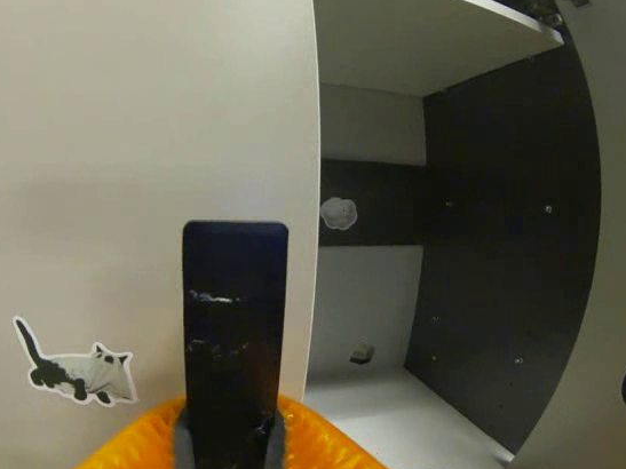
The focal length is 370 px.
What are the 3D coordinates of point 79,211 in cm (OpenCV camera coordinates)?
(-8.5, -1.0, 11.5)

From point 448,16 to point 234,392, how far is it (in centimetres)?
32.2

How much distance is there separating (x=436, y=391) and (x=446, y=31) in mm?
478

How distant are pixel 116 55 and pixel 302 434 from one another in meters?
0.170

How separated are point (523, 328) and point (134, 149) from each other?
0.368 metres

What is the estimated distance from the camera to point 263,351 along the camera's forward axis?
103mm

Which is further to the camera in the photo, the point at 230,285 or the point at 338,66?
the point at 338,66

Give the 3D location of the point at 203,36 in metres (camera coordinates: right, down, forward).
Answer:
(-0.039, -0.091, 0.122)

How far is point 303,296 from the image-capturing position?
143 mm

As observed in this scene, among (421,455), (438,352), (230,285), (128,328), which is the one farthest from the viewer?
(438,352)

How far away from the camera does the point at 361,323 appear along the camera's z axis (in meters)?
0.504

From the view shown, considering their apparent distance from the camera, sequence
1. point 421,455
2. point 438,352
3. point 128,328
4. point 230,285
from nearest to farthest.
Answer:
point 230,285 < point 128,328 < point 421,455 < point 438,352

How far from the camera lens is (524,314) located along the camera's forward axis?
0.313 metres

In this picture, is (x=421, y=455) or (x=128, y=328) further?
(x=421, y=455)

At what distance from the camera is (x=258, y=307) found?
10.1 centimetres

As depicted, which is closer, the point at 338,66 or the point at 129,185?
the point at 129,185

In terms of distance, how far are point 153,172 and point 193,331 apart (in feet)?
0.221

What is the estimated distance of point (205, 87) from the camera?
0.125 metres

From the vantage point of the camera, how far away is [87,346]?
120 millimetres

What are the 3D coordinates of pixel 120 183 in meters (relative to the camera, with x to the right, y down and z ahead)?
(-0.069, -0.022, 0.119)

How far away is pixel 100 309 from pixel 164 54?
11.8cm

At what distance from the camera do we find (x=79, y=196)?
0.114 metres

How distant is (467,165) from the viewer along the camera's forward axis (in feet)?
1.322
